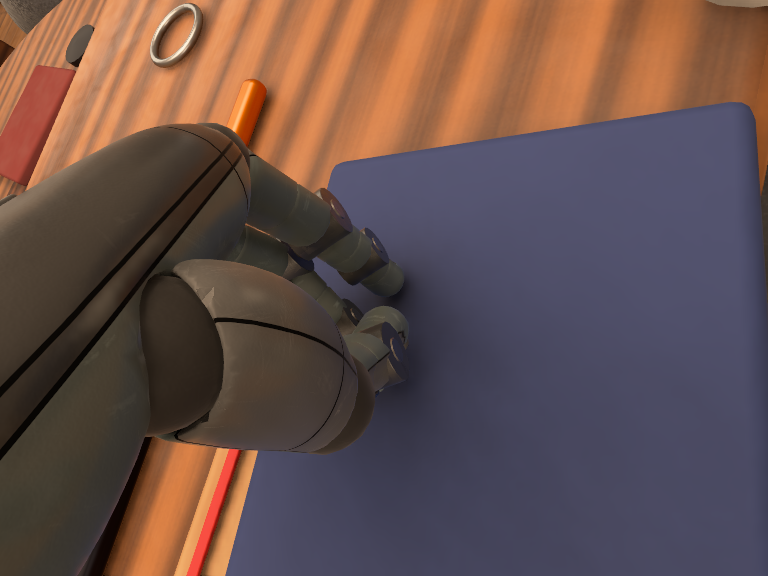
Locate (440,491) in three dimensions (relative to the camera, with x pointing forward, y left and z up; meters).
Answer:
(0.193, -0.020, -0.072)

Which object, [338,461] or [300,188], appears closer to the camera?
[300,188]

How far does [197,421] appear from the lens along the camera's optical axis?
0.095m

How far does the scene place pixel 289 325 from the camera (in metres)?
0.098

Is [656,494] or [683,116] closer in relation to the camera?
[656,494]

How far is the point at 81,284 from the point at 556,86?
251mm

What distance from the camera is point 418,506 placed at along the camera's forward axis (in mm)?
195

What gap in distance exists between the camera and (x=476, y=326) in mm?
212

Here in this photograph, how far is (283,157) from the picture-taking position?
35.4cm

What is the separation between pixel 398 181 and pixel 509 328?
3.78 inches

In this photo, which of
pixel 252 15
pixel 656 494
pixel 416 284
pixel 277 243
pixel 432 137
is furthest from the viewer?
pixel 252 15

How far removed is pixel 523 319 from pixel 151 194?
0.145 metres

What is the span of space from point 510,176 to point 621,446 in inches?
4.60

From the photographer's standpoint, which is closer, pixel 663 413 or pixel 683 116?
pixel 663 413

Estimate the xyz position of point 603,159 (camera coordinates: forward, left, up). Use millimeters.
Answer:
(216, -87, 51)

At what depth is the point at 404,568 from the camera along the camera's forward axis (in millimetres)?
188

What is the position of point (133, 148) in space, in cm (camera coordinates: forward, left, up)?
(10.7, 4.9, 2.7)

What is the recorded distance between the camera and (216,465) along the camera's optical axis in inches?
11.35

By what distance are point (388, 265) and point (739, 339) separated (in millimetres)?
122

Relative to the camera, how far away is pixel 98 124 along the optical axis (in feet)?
1.621

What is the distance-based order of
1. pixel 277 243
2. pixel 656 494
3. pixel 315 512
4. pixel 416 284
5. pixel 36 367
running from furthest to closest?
pixel 416 284, pixel 315 512, pixel 277 243, pixel 656 494, pixel 36 367

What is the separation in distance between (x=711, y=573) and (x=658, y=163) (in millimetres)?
137

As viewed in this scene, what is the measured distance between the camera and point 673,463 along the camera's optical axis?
16.4 cm
